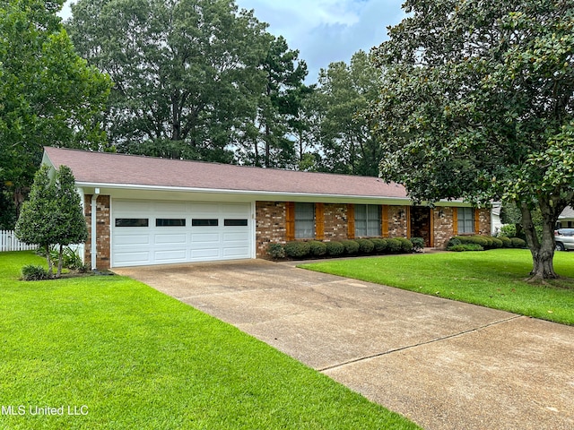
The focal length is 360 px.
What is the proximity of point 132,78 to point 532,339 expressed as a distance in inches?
1079

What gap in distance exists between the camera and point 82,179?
917 centimetres

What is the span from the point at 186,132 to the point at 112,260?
19148 mm

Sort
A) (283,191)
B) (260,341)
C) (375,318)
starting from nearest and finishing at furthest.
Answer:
1. (260,341)
2. (375,318)
3. (283,191)

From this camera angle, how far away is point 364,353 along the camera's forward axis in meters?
3.92

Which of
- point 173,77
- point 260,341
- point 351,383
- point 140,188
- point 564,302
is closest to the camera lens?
point 351,383

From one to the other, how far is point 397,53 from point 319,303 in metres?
6.83

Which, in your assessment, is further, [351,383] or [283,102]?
[283,102]

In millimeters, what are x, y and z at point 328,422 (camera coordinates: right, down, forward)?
(293, 1459, 2543)

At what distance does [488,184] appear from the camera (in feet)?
24.2

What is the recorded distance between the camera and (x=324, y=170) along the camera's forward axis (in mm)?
34281

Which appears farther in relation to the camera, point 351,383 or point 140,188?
point 140,188

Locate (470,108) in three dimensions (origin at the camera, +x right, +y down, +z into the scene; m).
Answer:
(3.61, -2.09, 7.12)

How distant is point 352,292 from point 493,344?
313cm

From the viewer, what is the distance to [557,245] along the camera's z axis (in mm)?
18984

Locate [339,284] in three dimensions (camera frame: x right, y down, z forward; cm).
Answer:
(117, 155, 809)

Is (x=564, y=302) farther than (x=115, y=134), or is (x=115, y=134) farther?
(x=115, y=134)

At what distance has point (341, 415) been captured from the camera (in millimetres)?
2643

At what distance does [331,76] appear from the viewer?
32.0m

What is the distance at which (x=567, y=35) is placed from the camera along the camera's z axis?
5.90m

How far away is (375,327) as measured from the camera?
4.88 meters

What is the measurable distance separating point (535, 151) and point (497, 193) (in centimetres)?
102

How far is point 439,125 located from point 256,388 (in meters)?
6.88
